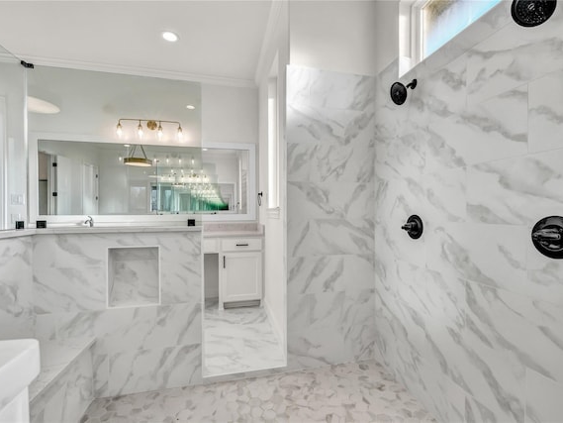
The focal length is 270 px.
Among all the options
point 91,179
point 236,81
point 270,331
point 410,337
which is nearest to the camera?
point 410,337

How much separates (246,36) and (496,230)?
2.57 m

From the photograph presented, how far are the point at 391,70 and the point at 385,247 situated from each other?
1.20m

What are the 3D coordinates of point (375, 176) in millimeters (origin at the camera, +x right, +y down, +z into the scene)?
(704, -258, 1989)

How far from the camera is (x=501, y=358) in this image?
109cm

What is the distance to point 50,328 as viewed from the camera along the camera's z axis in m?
1.61

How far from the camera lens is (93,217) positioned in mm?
1902

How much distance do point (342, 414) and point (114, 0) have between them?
328 cm

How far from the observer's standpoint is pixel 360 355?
2.01 meters

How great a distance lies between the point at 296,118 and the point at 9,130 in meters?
1.70

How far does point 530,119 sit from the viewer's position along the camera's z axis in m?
0.97

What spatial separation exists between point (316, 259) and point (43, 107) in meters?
2.15

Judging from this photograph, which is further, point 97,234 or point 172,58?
point 172,58

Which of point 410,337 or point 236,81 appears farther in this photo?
point 236,81

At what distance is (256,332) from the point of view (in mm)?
2523

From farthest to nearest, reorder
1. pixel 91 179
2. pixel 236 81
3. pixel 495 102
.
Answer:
pixel 236 81 → pixel 91 179 → pixel 495 102

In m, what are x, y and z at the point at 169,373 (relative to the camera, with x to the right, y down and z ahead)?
(-0.71, 1.04, 1.76)

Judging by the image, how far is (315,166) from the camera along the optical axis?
1.91 m

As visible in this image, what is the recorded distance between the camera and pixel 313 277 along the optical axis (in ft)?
6.31

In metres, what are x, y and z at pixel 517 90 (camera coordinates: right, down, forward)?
(0.92, -0.47, 1.01)

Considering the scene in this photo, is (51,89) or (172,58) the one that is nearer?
(51,89)

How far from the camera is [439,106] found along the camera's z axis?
1391 millimetres

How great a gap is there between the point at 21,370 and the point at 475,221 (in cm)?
167
